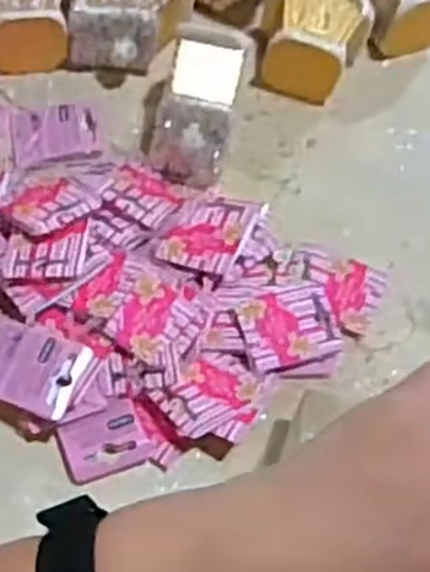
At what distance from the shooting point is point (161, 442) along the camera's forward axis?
0.478 meters

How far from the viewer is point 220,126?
0.544 m

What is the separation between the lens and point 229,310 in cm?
51.9

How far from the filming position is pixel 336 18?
1.970 ft

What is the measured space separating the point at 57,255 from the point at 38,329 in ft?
0.143

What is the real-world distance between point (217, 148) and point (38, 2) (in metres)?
0.148

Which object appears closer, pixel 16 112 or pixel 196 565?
pixel 196 565

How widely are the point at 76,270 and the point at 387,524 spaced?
27.1 cm

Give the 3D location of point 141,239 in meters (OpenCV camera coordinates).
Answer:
(-0.045, -0.026, 0.523)

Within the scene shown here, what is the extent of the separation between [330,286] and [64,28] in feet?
0.777

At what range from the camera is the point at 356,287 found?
0.546 metres

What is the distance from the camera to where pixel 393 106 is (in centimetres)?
62.9

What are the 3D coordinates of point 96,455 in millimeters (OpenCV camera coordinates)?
(-65, 93, 465)

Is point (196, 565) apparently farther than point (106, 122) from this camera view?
No

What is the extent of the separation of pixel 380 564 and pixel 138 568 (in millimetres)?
78

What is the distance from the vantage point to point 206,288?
519mm

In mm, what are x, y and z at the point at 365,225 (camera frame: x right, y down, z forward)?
(95, -36, 586)

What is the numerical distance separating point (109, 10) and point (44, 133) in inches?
3.34

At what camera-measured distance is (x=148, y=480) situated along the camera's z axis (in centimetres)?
47.2

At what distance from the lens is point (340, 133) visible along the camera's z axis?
613 mm
